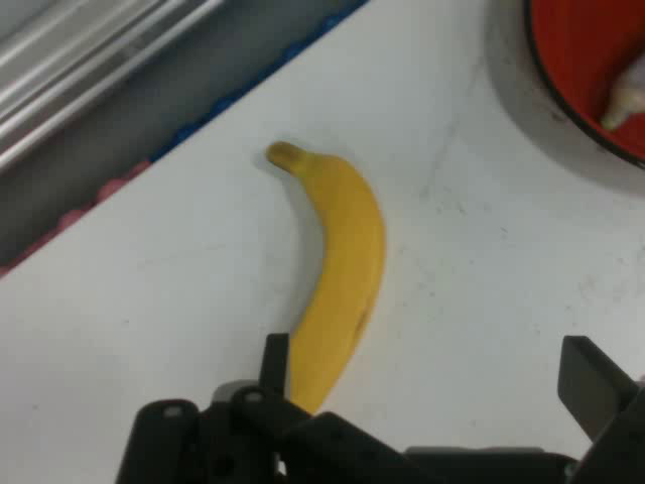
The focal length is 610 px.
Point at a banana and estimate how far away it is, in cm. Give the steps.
Location: (339, 273)
Endpoints: (322, 153), (340, 375)
Apparent size = sqrt((340 - 322)^2 + (375 - 153)^2) = 223 px
Real size ≈ 14.4 cm
Distance = focal length * real size / apparent size = 610 * 14.4 / 223 = 39.4 cm
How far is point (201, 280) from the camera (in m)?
0.41
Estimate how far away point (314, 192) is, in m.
0.40
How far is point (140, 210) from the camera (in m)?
0.42
